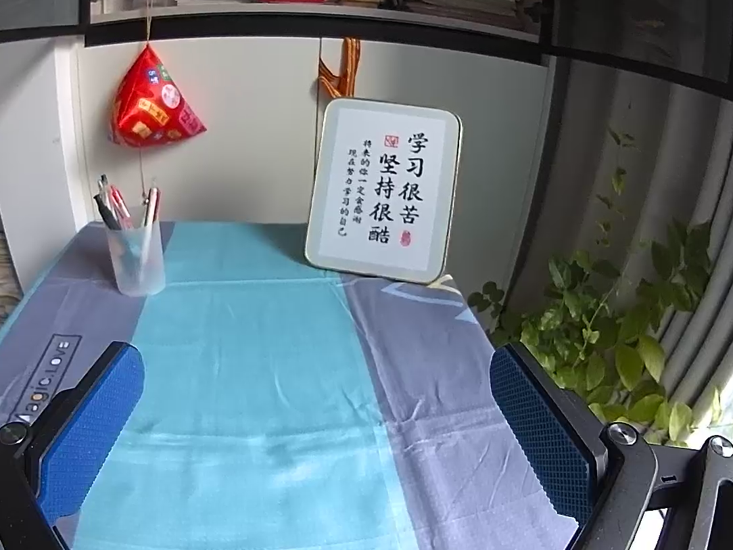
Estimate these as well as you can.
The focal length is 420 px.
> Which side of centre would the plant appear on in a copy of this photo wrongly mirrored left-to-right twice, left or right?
right
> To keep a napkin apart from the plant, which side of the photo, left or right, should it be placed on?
left
